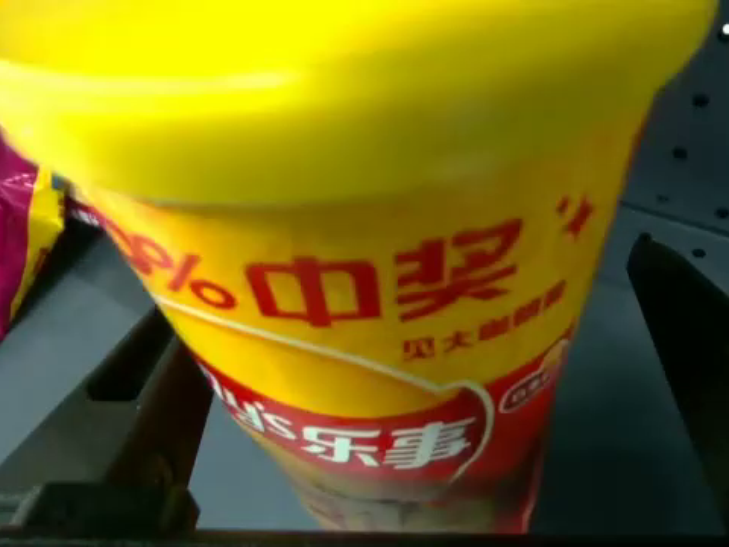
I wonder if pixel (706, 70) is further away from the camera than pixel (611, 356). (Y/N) N.
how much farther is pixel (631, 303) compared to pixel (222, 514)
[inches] Around 1.7 inches.
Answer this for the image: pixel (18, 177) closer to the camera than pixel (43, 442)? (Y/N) N.
